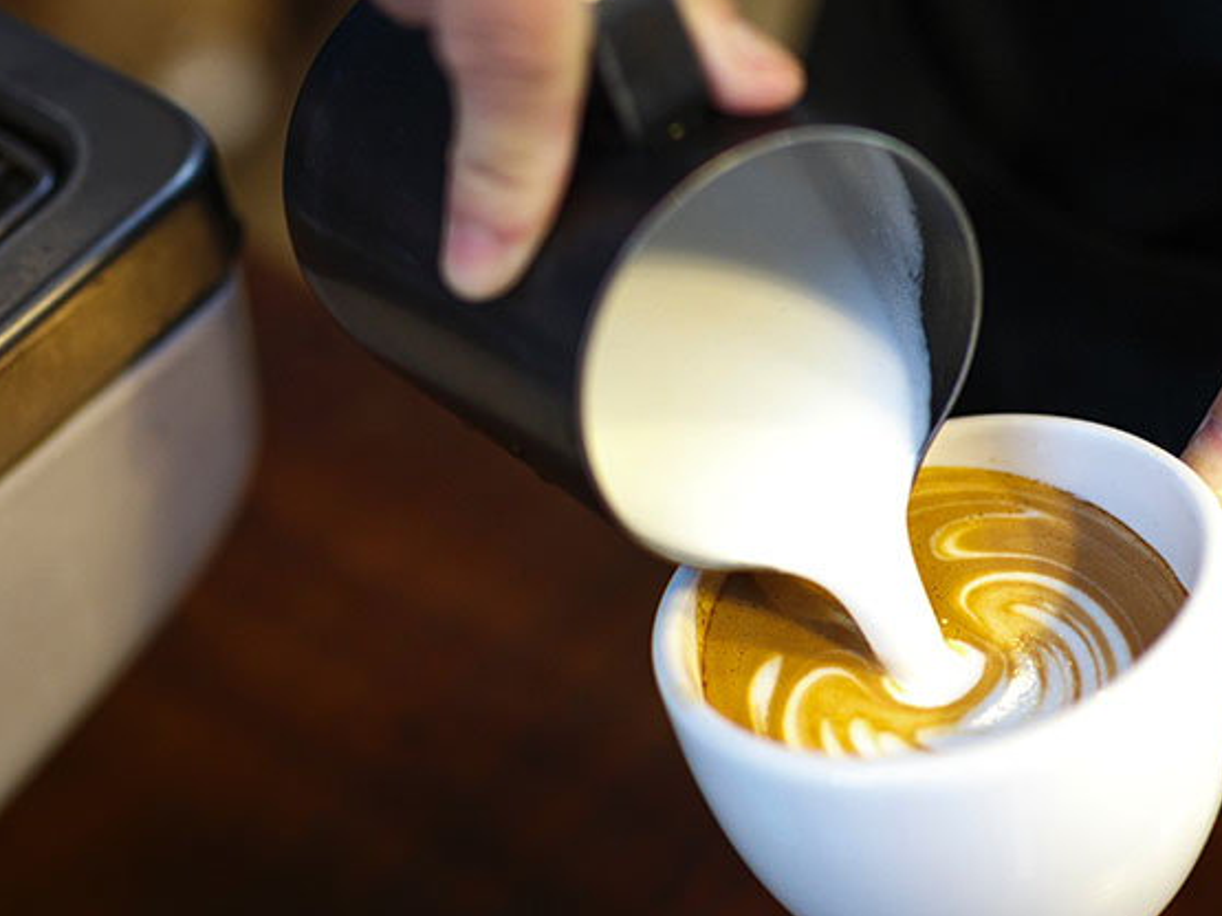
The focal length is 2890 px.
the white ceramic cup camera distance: 46.2 cm
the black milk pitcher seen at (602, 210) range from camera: 43.8 cm
